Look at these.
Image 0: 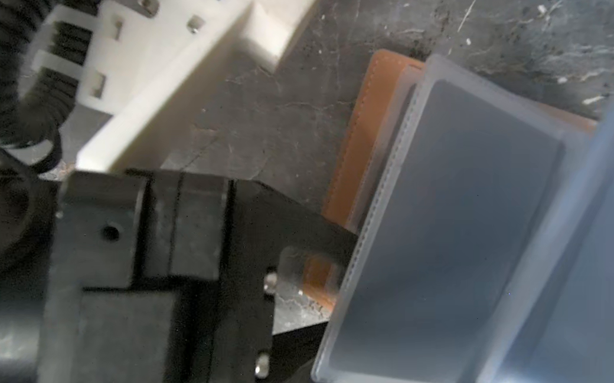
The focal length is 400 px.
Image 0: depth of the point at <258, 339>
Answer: 0.11 m
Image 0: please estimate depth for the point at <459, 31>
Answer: 0.15 m
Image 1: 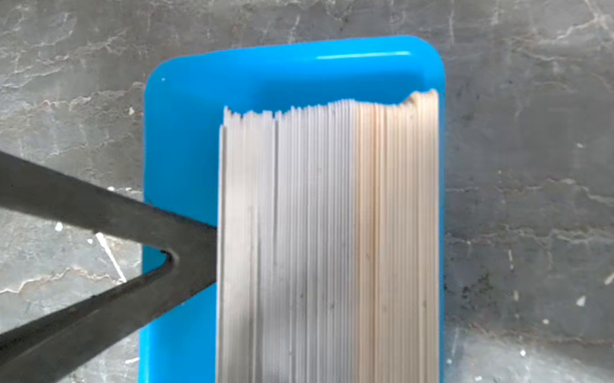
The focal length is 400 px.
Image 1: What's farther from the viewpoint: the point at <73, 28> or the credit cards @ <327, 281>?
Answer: the point at <73, 28>
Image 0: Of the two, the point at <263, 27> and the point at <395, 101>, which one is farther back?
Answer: the point at <395, 101>
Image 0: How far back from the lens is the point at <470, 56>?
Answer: 0.14 m
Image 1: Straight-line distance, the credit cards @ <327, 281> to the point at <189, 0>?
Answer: 0.14 m
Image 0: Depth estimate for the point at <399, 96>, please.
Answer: 0.15 m
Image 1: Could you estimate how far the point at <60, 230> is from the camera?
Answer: 0.21 m
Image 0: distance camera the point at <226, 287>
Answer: 0.11 m
